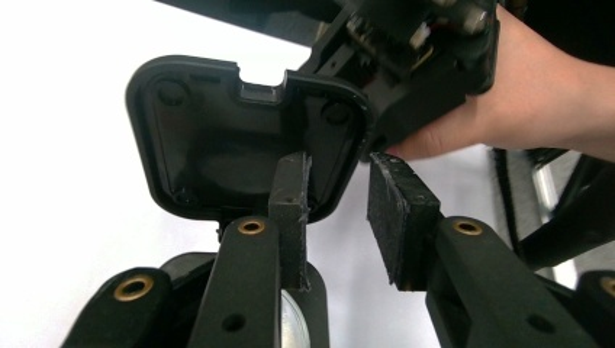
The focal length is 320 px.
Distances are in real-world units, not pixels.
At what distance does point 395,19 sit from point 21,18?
1.085 feet

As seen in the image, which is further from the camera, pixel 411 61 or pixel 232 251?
pixel 411 61

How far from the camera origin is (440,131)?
0.462 ft

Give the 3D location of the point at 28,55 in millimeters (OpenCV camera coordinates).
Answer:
(-228, -96, 255)

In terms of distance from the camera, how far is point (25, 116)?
0.230 m

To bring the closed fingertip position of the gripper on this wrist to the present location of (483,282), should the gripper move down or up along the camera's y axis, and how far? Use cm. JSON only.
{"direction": "down", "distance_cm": 1.7}

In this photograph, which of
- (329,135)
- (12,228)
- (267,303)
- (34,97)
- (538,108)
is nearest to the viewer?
(267,303)

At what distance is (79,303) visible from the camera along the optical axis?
18.4 centimetres

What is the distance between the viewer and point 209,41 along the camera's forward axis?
301 millimetres

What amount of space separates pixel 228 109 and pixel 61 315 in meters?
0.186

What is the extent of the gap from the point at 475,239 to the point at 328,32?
13.7 centimetres

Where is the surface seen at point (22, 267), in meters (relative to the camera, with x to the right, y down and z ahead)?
(-0.170, 0.056, 0.186)

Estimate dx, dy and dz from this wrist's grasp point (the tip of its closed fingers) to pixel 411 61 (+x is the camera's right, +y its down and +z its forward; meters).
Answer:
(0.029, -0.045, 0.007)

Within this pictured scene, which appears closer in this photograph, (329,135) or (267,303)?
(267,303)

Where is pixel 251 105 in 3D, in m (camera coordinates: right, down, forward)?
(-0.014, -0.017, 0.076)

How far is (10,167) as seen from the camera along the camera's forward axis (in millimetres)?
212

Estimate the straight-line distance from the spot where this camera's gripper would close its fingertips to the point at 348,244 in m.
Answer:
0.134

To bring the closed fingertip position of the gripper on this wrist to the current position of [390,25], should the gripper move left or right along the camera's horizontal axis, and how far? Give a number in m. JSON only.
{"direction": "right", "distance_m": 0.019}

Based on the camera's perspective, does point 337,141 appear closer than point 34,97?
Yes

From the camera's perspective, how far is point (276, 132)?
0.083 meters

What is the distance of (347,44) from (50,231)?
0.214 meters

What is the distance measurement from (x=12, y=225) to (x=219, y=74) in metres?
0.206

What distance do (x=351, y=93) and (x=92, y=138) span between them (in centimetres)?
23.3

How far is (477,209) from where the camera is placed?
27.1 cm

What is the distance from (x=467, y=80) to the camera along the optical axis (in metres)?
0.117

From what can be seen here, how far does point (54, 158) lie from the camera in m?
0.221

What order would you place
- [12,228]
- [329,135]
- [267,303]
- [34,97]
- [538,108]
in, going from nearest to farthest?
[267,303] → [329,135] → [538,108] → [12,228] → [34,97]
